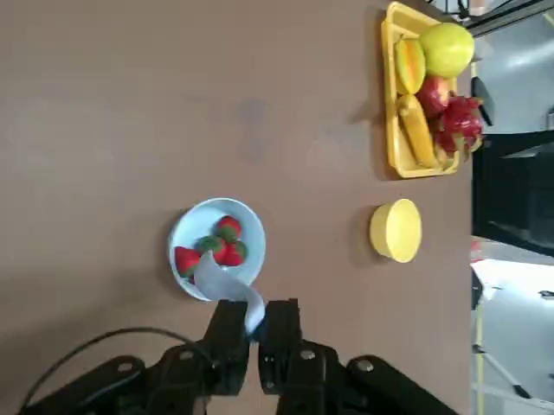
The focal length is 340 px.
depth excess of the point at 538,73 over the point at 350,324: 317.9 cm
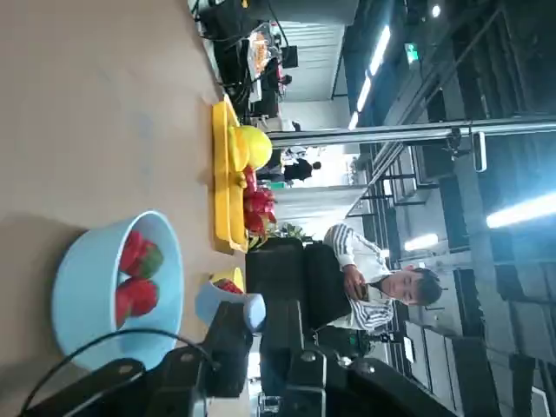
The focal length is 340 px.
depth excess of the seated person located at 374,279 over the blue bowl located at 90,300: 140.0 cm
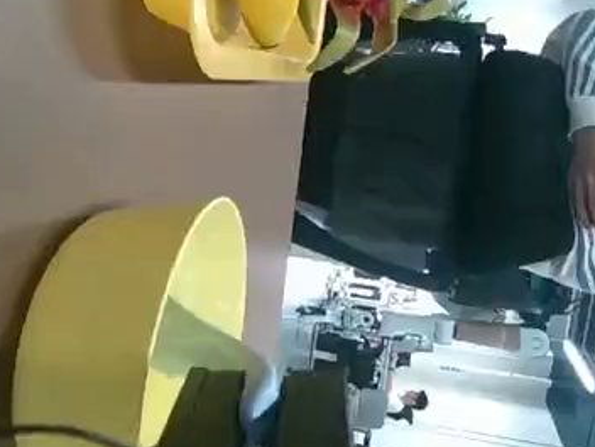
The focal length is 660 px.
depth excess of the point at 316,193 over the point at 24,270: 96.8 cm
